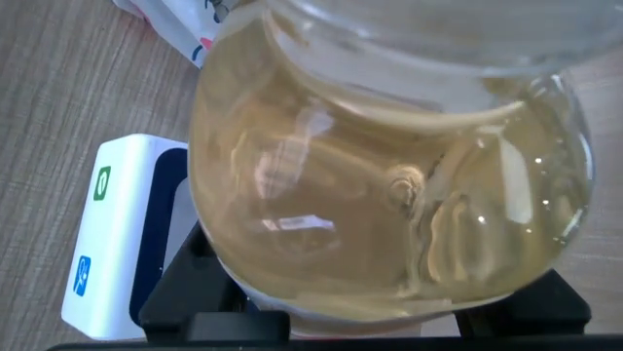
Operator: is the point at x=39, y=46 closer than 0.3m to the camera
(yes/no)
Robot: Yes
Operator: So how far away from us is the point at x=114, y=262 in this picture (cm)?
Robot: I'd estimate 13.9cm.
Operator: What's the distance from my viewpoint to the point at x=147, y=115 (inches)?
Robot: Roughly 8.3in from the viewpoint.
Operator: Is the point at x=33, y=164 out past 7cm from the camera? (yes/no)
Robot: Yes
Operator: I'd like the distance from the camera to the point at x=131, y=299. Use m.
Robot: It's 0.136m away.
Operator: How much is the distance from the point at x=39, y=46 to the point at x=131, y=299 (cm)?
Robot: ~15.6cm
